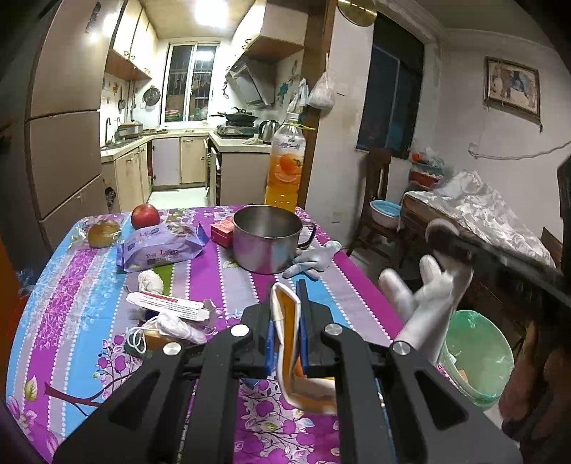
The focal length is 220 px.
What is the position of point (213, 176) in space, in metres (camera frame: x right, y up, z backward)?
(-0.585, 0.467, -1.603)

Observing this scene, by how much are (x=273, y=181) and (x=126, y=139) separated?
2.64 m

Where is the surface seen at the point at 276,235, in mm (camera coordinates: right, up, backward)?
(-27, 0, -491)

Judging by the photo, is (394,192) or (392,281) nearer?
(392,281)

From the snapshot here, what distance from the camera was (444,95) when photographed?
1.41m

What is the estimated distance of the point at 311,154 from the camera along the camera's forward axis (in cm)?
137.5

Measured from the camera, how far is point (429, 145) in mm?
1715

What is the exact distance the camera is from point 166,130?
8.017 ft

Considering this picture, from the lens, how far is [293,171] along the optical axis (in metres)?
0.50

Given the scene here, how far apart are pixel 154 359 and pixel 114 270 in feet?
1.37

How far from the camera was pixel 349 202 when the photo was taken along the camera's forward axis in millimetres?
1719

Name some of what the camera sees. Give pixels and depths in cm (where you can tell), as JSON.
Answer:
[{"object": "steel pot", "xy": [268, 239], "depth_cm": 37.7}, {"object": "red apple", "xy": [145, 216], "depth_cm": 43.6}, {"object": "orange drink bottle", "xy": [286, 164], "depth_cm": 49.1}, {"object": "orange-and-white face mask", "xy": [291, 353]}, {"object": "green bag", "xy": [478, 361]}, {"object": "purple flowered tablecloth", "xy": [221, 282], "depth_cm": 37.8}]

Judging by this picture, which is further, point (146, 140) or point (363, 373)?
point (146, 140)

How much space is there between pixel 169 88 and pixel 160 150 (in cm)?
105.7

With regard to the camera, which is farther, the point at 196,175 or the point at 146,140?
the point at 196,175

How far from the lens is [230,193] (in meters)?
1.59

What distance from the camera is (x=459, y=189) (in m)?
1.32

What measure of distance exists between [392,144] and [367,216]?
2.558 feet
